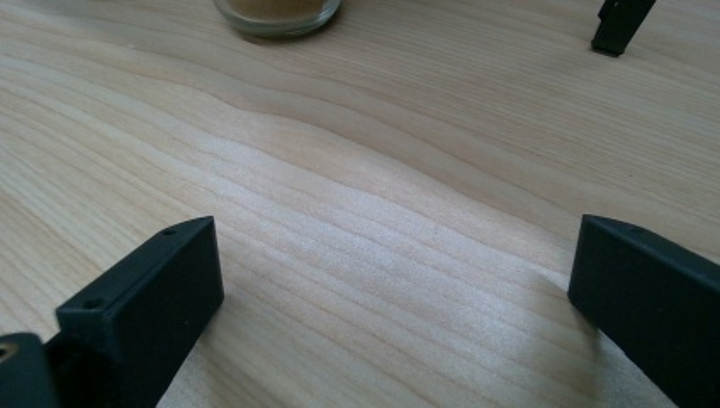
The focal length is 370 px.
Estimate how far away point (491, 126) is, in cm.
12.6
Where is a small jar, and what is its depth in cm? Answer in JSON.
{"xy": [270, 19], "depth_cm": 14.8}
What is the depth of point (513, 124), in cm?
12.7
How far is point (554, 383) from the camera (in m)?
0.080
